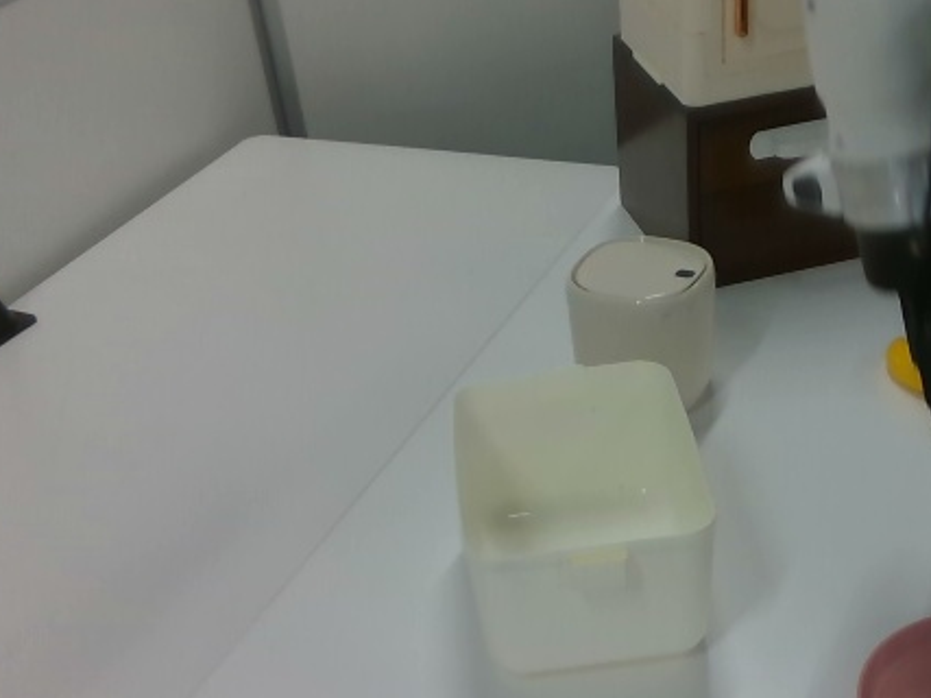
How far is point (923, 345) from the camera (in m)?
0.900
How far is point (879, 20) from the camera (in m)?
0.805
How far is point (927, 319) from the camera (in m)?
0.908
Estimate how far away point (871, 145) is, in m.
0.853
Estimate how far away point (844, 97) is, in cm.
84.0
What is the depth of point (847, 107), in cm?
84.7
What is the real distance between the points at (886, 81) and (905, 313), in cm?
18.0
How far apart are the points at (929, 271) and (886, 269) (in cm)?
2.9
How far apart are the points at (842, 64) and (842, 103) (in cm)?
2.7
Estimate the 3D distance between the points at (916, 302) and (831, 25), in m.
0.201
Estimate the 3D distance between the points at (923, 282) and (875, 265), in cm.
3.5
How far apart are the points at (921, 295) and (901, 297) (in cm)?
5.3
